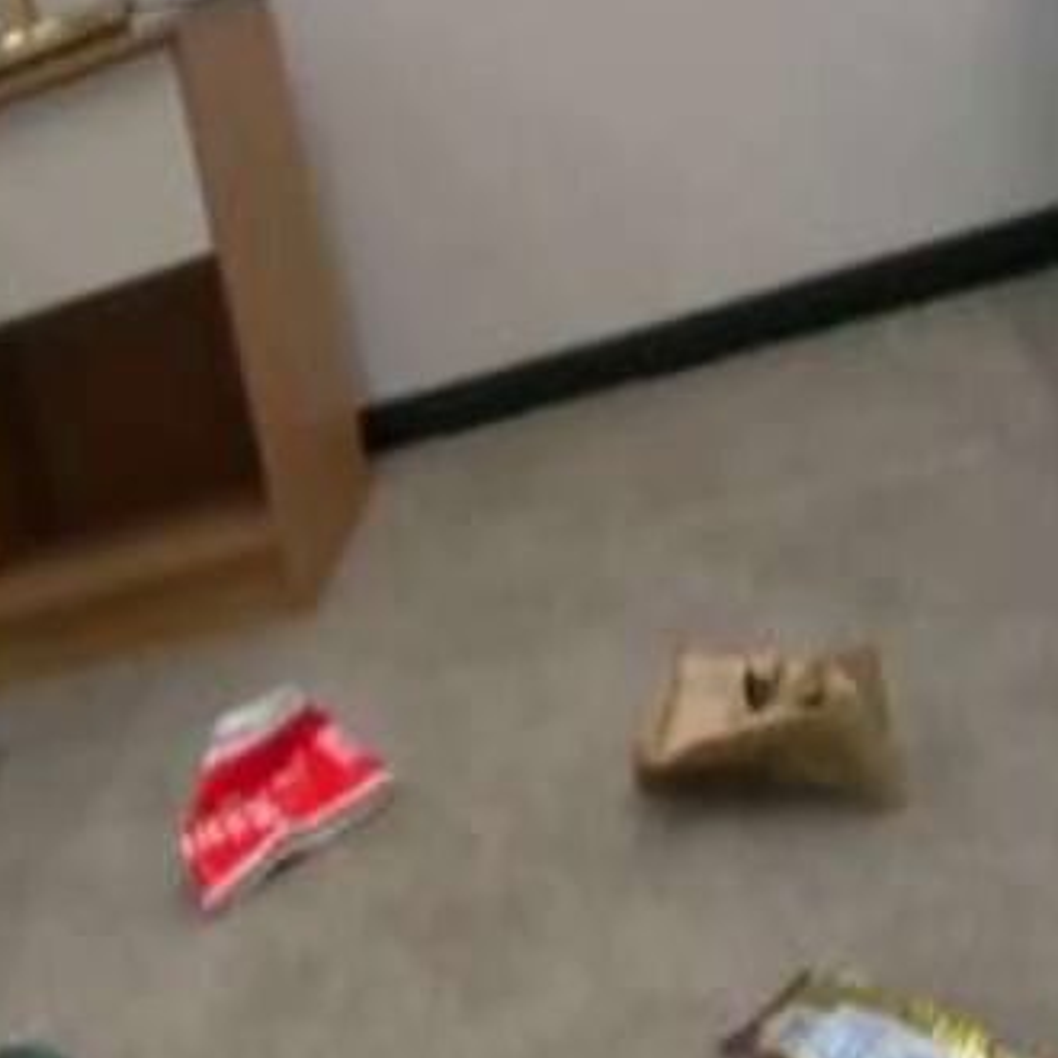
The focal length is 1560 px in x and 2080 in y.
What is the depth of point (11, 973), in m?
1.119
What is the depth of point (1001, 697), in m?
0.997
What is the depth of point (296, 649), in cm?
144.5
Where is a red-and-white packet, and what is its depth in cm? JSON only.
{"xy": [290, 783], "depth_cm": 115.3}
